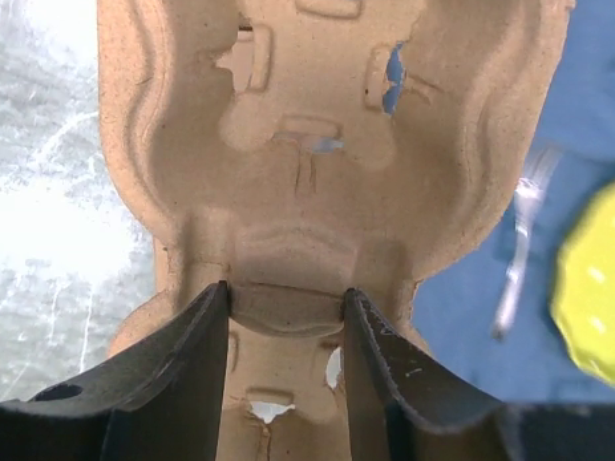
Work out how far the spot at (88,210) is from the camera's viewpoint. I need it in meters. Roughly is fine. 0.34 m.
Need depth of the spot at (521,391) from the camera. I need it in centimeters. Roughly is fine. 44 cm.
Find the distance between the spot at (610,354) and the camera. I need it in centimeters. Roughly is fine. 44 cm.
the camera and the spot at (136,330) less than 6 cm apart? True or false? False.
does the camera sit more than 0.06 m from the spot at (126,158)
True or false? True.
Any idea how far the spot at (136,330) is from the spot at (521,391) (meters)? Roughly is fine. 0.39 m.
